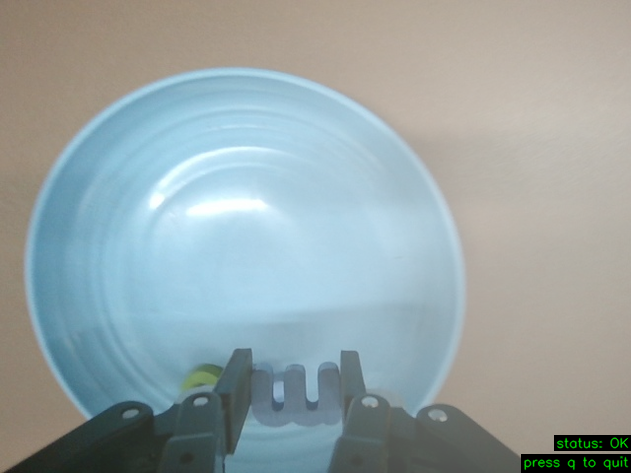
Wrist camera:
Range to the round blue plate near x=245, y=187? approx. 18.6 cm
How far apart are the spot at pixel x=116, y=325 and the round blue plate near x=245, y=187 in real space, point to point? approx. 10.0 cm
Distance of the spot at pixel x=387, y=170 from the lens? approx. 16.8 cm
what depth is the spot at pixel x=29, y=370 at approx. 21.4 cm
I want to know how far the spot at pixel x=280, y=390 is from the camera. approx. 15.2 cm
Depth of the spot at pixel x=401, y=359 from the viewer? approx. 19.0 cm
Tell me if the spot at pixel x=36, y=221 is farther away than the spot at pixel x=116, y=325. no
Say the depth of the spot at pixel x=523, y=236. approx. 18.8 cm
